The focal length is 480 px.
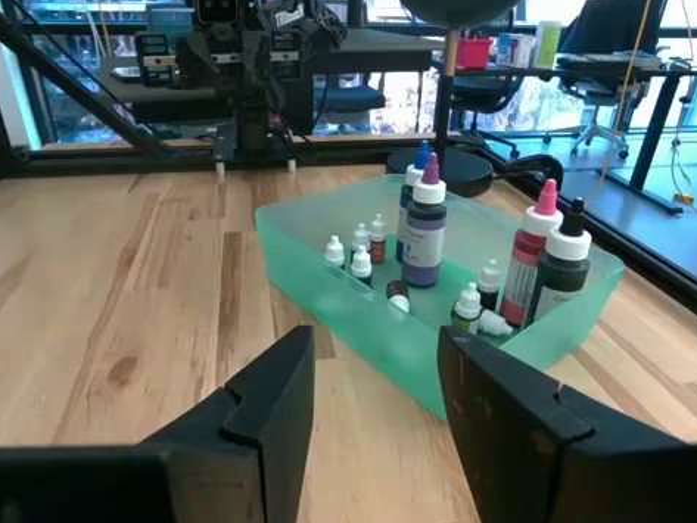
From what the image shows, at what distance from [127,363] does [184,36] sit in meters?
0.341

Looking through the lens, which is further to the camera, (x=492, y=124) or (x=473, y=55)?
(x=492, y=124)

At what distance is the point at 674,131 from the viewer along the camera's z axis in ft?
13.274

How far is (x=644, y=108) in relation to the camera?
3.703 m

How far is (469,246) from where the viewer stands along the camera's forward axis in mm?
476

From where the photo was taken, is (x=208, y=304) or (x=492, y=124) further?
(x=492, y=124)

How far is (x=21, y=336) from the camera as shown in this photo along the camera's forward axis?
1.187 ft

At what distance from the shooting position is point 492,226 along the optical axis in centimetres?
44.9

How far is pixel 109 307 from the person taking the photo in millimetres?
402

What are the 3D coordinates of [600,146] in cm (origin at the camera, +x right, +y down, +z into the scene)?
(204.6, -93.6, 393.2)

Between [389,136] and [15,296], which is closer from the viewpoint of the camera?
[15,296]

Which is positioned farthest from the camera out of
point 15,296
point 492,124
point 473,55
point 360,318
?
point 492,124

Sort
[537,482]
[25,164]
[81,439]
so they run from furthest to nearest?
[25,164]
[81,439]
[537,482]

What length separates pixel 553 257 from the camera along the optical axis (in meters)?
0.336

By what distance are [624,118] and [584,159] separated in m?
0.453

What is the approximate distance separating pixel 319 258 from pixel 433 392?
0.125 metres

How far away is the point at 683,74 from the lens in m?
2.595

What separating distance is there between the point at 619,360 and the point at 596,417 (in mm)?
348

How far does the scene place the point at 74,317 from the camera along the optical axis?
38.7 cm

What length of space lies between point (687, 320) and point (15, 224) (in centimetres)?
68.9

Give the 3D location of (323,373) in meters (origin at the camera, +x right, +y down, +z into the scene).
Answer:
(-0.018, 0.080, 0.341)

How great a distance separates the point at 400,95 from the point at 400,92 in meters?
0.020

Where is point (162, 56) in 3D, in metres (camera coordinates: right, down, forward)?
(-0.200, -0.221, 0.509)
